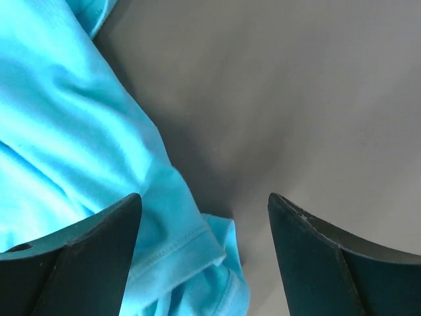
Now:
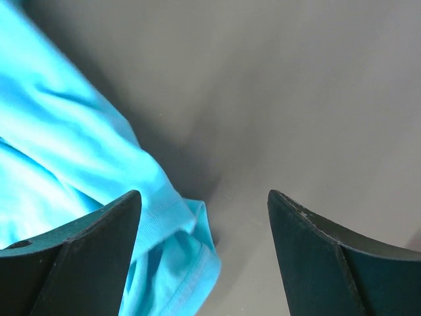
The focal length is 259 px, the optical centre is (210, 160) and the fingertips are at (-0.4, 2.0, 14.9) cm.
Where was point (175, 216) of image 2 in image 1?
[202, 250]
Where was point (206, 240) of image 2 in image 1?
[235, 265]
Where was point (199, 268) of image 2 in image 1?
[227, 305]
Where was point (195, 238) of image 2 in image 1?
[222, 265]
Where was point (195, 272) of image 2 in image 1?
[222, 311]
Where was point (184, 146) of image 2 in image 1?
[211, 155]
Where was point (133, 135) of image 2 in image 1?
[163, 148]
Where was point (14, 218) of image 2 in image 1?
[13, 228]
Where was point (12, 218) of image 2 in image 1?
[11, 228]
